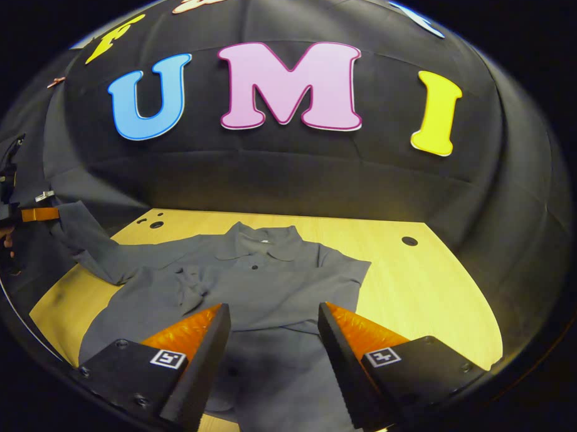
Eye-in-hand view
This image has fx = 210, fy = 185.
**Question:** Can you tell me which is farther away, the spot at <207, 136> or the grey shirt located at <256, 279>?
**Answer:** The spot at <207, 136>

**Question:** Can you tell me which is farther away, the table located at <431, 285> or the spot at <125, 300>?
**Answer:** The table located at <431, 285>

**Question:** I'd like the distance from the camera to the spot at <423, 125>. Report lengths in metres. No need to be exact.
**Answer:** 0.41 m

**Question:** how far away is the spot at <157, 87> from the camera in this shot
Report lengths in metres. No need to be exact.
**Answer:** 0.36 m

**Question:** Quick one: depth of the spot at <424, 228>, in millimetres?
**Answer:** 594 mm

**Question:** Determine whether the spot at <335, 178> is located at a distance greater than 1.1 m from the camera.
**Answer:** No

